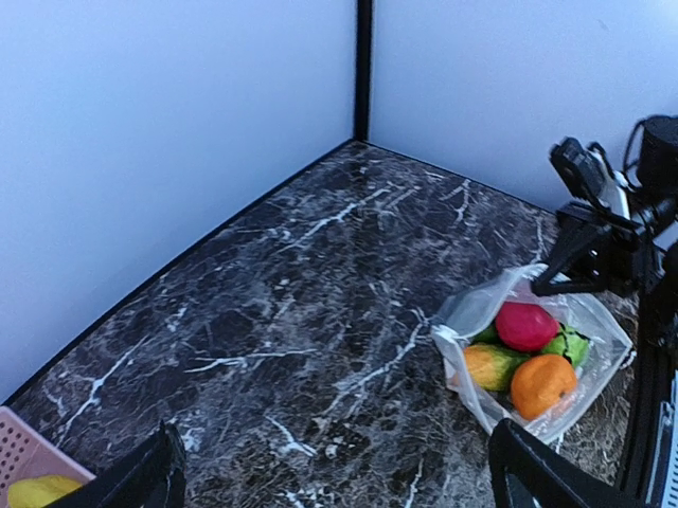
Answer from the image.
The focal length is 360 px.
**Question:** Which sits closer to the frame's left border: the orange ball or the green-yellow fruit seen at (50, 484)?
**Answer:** the green-yellow fruit

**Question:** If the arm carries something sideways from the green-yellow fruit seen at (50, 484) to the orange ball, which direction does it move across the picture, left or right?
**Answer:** right

